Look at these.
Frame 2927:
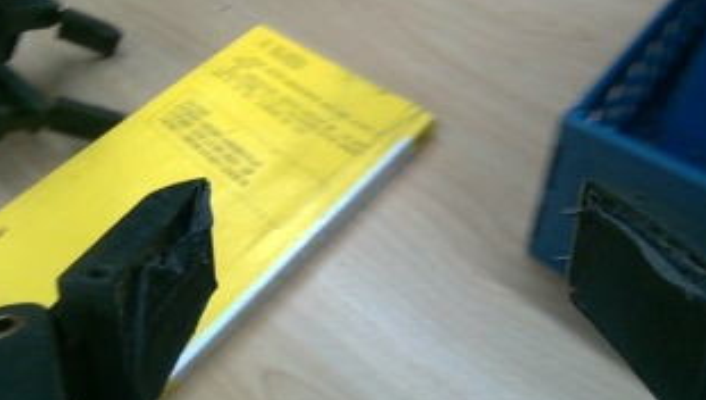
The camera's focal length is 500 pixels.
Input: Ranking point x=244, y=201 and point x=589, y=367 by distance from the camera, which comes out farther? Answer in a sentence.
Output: As for point x=244, y=201 and point x=589, y=367, the farther away is point x=244, y=201.
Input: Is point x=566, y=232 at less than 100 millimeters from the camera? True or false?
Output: false
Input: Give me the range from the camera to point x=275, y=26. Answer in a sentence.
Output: In this image, the depth of point x=275, y=26 is roughly 363 millimeters.
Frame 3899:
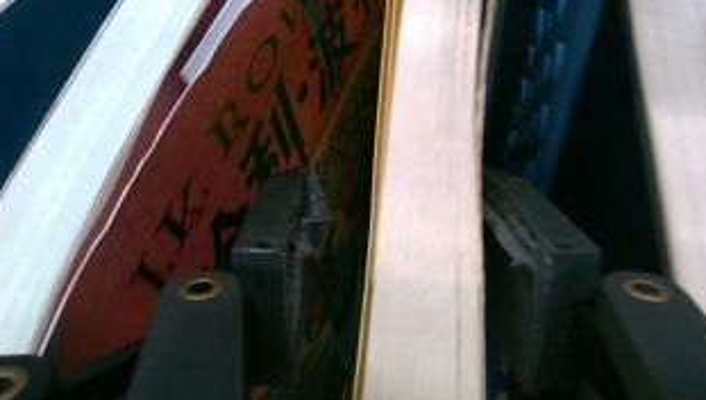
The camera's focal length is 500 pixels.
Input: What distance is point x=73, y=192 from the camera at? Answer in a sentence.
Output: Seen from the camera, point x=73, y=192 lies at a depth of 72 millimeters.
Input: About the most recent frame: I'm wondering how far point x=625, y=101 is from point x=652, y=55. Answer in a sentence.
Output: The estimated distance from point x=625, y=101 to point x=652, y=55 is 12 millimeters.
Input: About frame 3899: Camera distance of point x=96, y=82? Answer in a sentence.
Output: The camera's distance to point x=96, y=82 comes out to 80 millimeters.
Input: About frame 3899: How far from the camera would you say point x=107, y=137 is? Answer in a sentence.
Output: Point x=107, y=137 appears at a camera distance of 75 millimeters.
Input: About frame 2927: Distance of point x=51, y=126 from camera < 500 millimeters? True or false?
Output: true
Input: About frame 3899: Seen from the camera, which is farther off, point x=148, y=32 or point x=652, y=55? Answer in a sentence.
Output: Given point x=148, y=32 and point x=652, y=55, the farther one from the lens is point x=652, y=55.
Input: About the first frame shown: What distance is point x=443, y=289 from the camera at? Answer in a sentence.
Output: The depth of point x=443, y=289 is 227 millimeters.
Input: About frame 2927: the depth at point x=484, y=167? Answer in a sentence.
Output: Point x=484, y=167 lies at roughly 264 millimeters from the camera.
